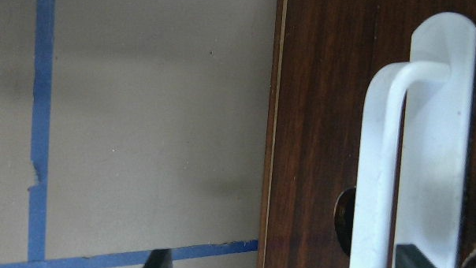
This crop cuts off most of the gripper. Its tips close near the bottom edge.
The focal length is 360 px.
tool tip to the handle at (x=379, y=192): 0.052 metres.
